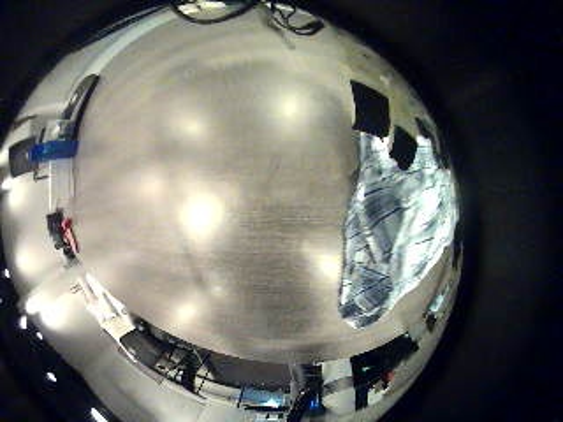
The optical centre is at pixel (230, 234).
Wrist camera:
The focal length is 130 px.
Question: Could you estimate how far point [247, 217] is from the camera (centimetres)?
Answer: It's roughly 13.5cm from the lens.

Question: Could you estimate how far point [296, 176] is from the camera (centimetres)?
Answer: It's roughly 11.0cm from the lens.

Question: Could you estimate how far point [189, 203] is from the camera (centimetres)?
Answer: It's roughly 15.1cm from the lens.

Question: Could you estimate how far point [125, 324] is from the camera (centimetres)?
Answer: It's roughly 118.3cm from the lens.

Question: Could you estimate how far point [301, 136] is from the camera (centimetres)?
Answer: It's roughly 9.6cm from the lens.

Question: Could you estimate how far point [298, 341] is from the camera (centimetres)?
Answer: It's roughly 16.9cm from the lens.

